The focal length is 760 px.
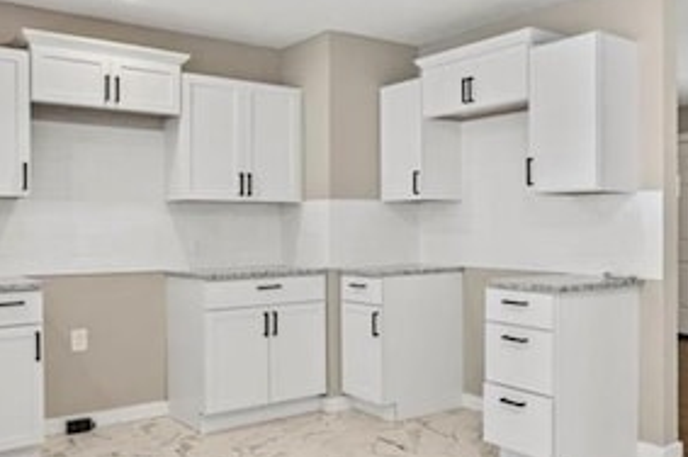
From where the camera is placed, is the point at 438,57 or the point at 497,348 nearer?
the point at 497,348

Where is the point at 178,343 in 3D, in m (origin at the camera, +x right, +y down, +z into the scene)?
(-0.95, 0.70, 4.93)

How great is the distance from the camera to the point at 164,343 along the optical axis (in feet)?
16.7

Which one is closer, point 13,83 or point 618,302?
point 618,302

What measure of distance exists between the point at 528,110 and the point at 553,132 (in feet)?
1.14

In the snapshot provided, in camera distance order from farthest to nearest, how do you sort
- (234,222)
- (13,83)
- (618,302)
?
(234,222), (13,83), (618,302)

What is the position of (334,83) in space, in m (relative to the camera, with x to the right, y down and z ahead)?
(-0.03, -0.93, 5.02)

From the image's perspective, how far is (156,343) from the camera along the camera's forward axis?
5077 mm

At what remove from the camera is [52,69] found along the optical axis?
14.8 feet

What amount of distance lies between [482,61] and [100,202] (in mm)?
2430

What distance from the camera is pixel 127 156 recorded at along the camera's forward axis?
504cm

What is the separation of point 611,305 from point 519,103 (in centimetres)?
123

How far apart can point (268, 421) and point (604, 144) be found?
260 centimetres

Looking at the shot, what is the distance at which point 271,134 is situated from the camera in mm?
5130

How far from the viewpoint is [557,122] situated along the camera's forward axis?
374 cm

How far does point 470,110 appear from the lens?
172 inches

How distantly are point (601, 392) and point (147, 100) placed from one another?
10.0 feet

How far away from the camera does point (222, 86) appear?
16.3ft

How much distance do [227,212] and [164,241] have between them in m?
0.44

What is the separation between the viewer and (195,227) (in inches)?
206

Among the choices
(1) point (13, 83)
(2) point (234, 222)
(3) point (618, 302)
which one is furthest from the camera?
(2) point (234, 222)

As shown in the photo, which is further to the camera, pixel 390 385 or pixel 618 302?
pixel 390 385

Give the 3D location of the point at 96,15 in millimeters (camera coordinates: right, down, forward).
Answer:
(-1393, -1243, 4870)
